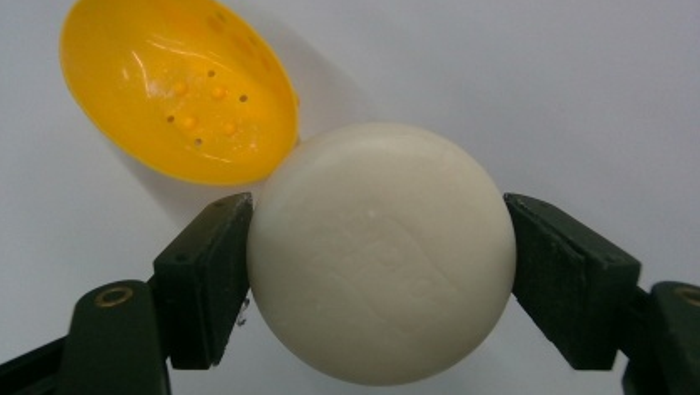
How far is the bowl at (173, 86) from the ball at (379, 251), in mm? 165 mm.
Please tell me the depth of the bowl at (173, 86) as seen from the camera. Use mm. 185 mm.
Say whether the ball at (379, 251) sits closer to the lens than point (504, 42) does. Yes.
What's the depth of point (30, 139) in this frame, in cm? 21.4 cm.
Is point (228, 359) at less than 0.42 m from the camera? Yes.
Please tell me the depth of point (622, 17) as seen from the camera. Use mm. 210 mm.
